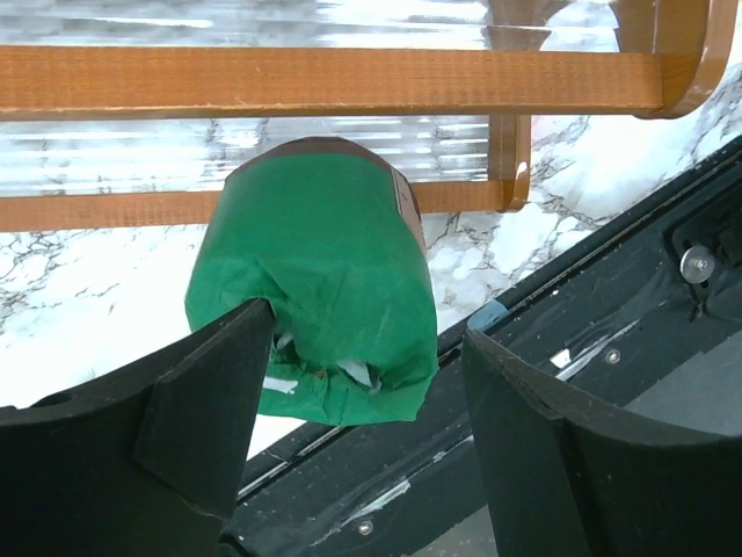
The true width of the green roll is 8.9 cm.
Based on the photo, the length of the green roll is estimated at 13.1 cm.
